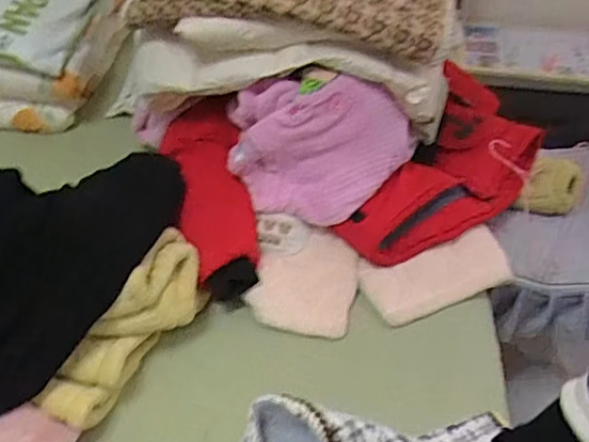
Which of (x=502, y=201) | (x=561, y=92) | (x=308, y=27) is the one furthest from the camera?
(x=561, y=92)

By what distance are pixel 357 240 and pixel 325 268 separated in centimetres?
7.1

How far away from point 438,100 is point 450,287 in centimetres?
32.2

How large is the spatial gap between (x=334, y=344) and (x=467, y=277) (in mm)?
257

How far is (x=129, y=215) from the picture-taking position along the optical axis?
99.1cm

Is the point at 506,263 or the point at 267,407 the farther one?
the point at 506,263

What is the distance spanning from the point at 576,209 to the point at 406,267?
0.432m

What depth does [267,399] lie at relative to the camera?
649 millimetres

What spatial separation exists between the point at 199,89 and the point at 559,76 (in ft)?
3.705

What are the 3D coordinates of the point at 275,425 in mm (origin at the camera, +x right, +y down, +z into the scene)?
(-21, 230, 678)

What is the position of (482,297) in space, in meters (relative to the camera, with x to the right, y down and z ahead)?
(0.317, 0.129, 1.022)

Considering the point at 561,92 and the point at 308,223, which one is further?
the point at 561,92

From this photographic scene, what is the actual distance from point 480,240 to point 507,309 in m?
0.140

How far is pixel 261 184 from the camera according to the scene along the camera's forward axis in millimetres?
1013

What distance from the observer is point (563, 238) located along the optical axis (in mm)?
1152

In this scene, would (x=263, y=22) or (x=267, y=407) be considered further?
(x=263, y=22)

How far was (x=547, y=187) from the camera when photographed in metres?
1.200

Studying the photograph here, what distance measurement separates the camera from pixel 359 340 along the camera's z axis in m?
0.986

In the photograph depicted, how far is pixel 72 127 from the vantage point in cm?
131.2

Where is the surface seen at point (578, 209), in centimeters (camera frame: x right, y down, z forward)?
(56.8, -2.2, 121.5)

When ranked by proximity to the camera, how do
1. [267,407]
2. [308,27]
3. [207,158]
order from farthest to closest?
[207,158]
[308,27]
[267,407]

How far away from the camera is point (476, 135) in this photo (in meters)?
1.230

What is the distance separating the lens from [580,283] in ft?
3.582
